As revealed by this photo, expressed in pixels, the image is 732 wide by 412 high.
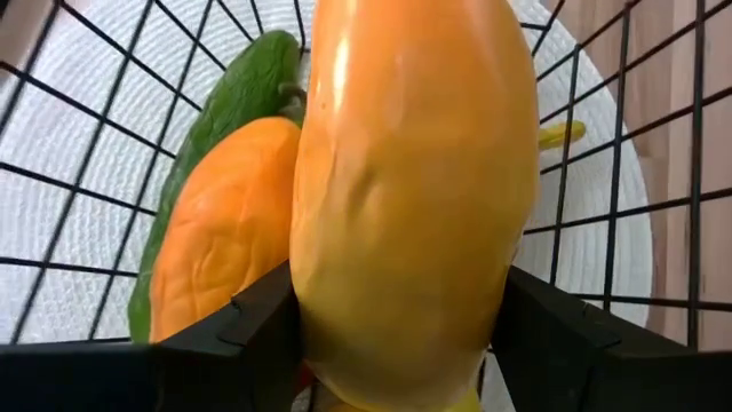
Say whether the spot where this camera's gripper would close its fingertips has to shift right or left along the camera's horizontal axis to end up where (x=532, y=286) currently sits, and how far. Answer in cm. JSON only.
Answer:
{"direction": "right", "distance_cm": 2.7}

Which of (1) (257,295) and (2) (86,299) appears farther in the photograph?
(2) (86,299)

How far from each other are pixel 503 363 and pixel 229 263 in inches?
3.08

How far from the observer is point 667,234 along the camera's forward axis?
184 mm

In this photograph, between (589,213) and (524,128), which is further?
(589,213)

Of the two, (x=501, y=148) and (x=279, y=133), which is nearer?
(x=501, y=148)

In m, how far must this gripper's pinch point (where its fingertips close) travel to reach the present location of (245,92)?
0.12

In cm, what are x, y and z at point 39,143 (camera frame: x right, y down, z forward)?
(-18.7, -3.7, 20.8)

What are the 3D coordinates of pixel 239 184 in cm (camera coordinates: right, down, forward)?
(-4.0, -0.7, 11.4)

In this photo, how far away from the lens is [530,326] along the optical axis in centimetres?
7.7

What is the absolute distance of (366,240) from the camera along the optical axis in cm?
7.2

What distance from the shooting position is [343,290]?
0.250 feet

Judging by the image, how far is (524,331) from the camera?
3.12 inches

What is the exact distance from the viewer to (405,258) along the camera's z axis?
0.07 metres

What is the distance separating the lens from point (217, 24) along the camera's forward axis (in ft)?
0.72

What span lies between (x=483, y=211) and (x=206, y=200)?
0.275 ft

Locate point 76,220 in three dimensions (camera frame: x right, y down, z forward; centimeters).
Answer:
(-15.9, 0.6, 20.0)

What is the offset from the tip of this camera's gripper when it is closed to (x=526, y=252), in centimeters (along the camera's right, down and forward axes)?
(6.9, 0.3, 7.5)

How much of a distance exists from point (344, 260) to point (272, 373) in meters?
0.03

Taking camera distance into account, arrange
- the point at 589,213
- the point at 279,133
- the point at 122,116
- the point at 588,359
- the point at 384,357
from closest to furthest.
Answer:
1. the point at 588,359
2. the point at 384,357
3. the point at 279,133
4. the point at 589,213
5. the point at 122,116

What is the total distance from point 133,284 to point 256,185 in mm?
124

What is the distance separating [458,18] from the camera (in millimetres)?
66

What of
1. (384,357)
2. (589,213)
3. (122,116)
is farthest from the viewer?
(122,116)

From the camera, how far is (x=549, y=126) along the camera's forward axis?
191 mm

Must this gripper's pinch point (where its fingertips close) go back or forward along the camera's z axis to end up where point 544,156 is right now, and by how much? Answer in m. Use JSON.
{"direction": "forward", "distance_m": 0.082}

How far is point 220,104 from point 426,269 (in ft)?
0.46

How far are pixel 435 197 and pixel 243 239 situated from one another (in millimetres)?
64
